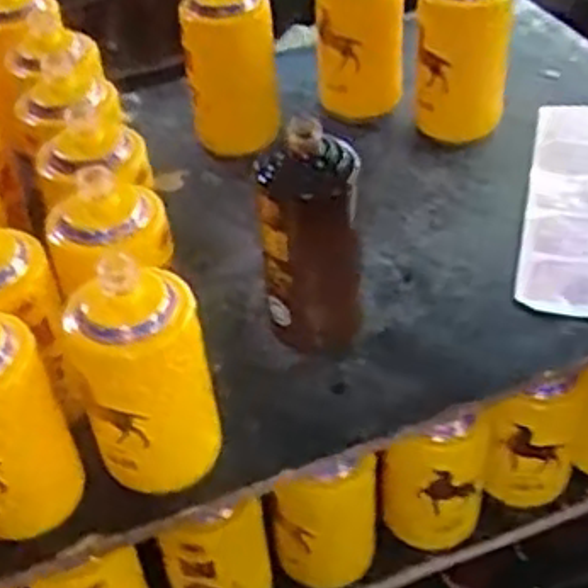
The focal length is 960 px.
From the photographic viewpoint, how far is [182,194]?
1052 millimetres

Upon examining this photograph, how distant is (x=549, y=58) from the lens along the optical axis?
4.078ft

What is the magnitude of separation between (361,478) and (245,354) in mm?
143

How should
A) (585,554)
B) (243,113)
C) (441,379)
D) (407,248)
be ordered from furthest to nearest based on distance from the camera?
(585,554), (243,113), (407,248), (441,379)

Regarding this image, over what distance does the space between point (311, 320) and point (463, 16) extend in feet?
1.175

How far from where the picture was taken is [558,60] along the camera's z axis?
1.240m

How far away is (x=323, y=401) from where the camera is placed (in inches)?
30.56

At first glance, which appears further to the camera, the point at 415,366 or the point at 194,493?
the point at 415,366

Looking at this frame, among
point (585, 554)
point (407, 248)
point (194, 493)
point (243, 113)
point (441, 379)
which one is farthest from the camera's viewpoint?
point (585, 554)

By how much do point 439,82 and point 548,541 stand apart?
539 millimetres

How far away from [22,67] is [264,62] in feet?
0.793

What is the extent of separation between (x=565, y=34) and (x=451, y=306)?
0.514 m

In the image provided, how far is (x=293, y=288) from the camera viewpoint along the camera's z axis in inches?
31.92

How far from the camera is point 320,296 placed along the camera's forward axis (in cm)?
83.3

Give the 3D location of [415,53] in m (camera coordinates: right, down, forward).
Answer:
(0.126, -0.250, 1.023)

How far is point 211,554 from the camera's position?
765 millimetres

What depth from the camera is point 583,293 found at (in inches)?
33.75

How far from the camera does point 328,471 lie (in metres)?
0.753

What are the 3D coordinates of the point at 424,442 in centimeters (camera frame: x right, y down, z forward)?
(10.7, 12.3, 79.3)

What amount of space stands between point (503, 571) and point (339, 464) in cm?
45.9

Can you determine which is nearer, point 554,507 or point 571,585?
point 554,507

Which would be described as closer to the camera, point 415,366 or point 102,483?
point 102,483

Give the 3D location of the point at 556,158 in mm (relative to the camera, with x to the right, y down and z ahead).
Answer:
(275, -141, 1030)
